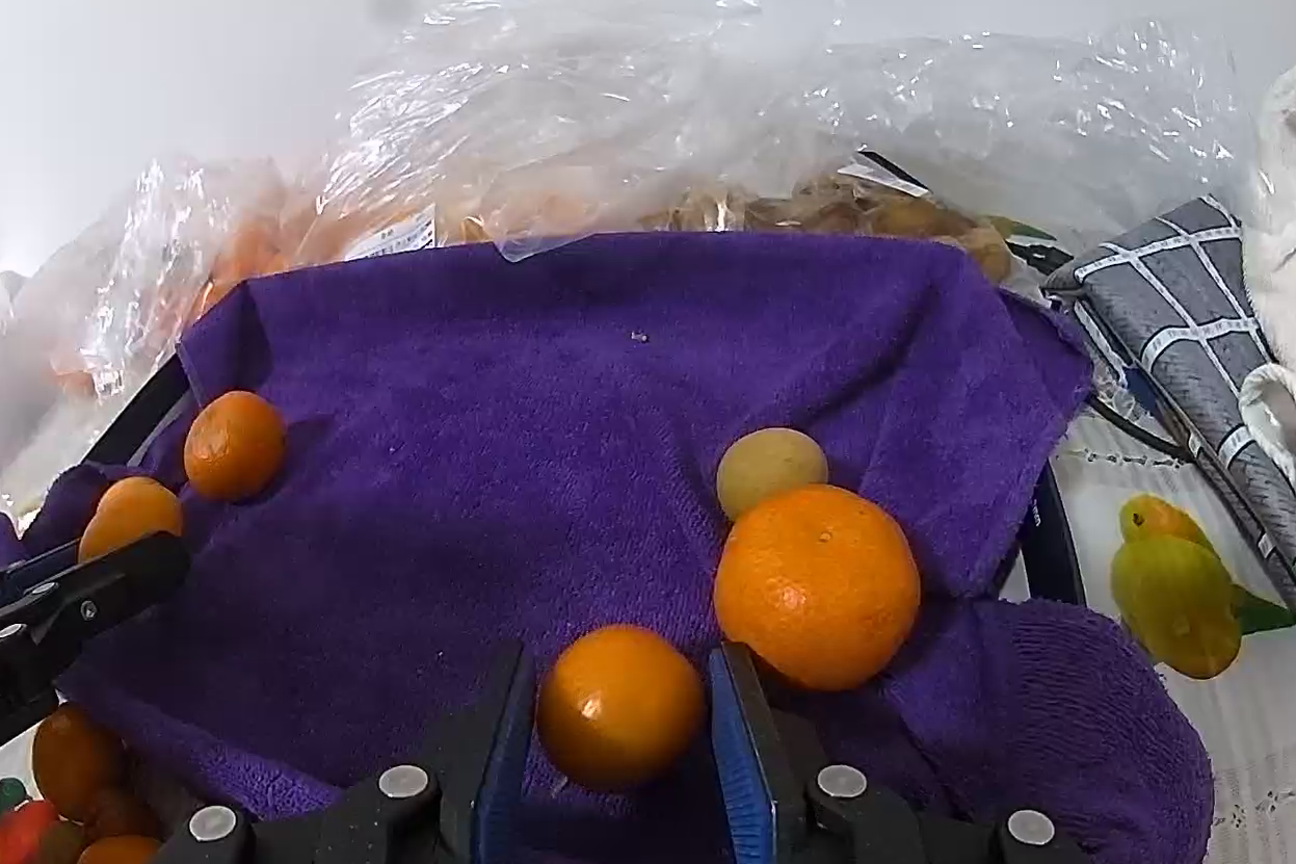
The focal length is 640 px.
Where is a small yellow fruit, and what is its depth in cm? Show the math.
Pixel: (765, 463)
Endpoints: (716, 487), (818, 445)
Span in the image = √((818 − 716)² + (487 − 445)²) = 110 px
Actual span ≈ 2.7 cm
Depth = focal length × actual span ÷ span in the image = 640 × 2.7 ÷ 110 = 15.7 cm
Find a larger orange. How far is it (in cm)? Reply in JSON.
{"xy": [817, 576], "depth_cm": 11.2}
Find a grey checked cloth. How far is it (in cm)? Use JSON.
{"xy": [1158, 332], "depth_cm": 14.9}
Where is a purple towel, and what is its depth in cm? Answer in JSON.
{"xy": [505, 440], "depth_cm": 20.2}
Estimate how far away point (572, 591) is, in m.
0.16
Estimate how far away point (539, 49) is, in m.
0.24
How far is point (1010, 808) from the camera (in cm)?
8.6
